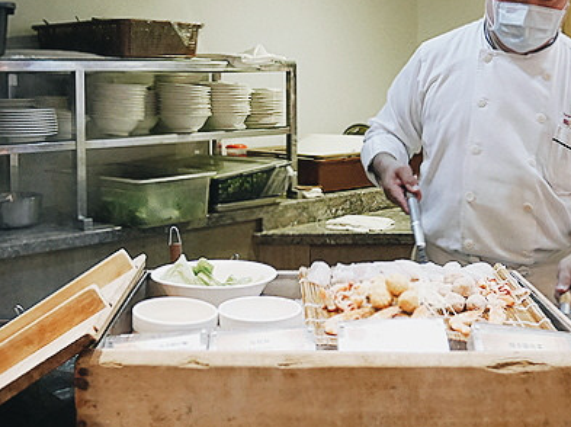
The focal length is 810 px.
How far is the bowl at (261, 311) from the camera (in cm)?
103.0
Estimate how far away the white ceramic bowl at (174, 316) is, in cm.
102.4
